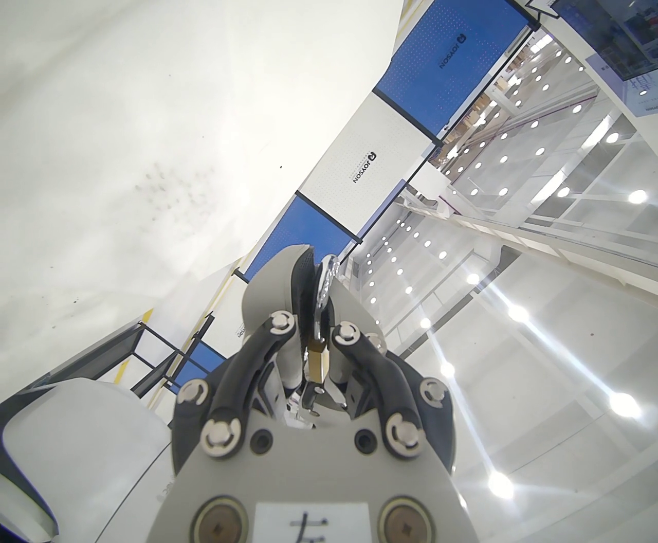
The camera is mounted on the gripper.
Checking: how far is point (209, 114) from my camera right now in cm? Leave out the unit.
19.1
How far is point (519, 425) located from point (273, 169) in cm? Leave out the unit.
851.5
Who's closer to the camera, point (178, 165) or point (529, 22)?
point (178, 165)
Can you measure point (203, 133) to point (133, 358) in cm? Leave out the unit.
317.4
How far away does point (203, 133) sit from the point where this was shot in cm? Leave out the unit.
20.0
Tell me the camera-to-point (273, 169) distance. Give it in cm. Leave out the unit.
40.8
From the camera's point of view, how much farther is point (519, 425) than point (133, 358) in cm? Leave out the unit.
332.6
